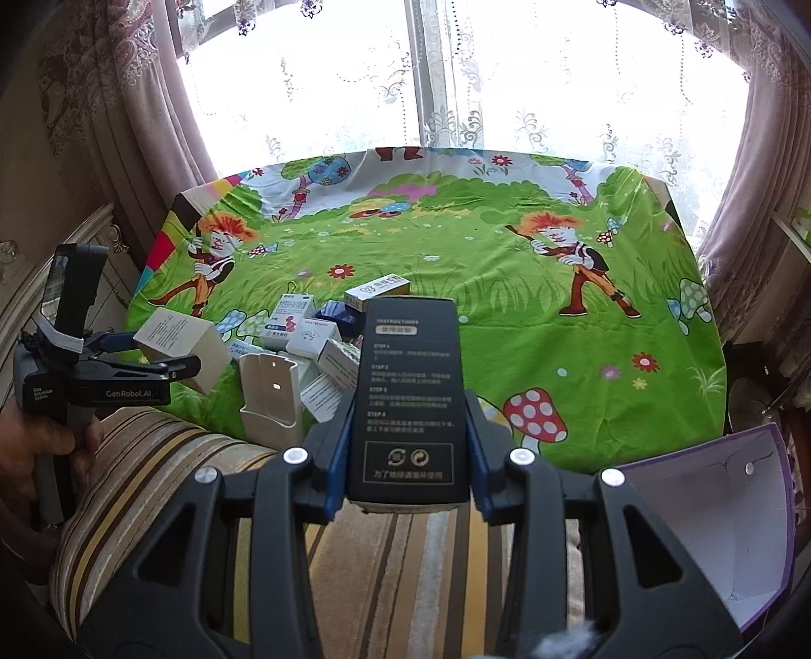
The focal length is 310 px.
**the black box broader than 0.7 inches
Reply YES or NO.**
YES.

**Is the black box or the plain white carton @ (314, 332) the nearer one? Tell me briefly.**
Closer: the black box

